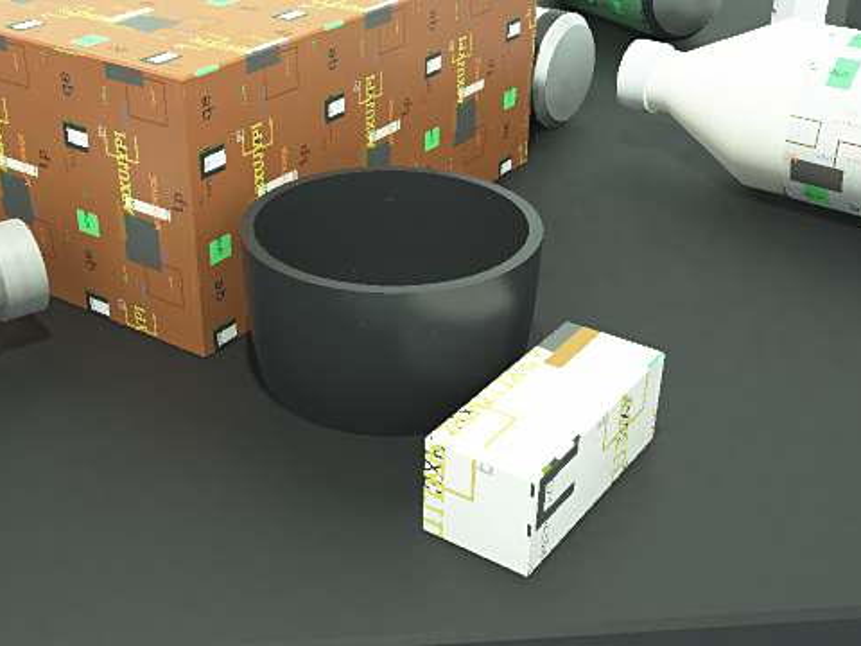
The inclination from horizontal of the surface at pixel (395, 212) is 88°.
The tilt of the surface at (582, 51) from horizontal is 90°.
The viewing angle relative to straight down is 61°.
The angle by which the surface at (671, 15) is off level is 90°.
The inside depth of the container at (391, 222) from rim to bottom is 45 mm.
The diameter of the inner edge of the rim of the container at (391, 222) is 81 mm.
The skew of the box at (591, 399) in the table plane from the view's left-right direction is 56°.
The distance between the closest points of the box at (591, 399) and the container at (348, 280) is 10 mm.
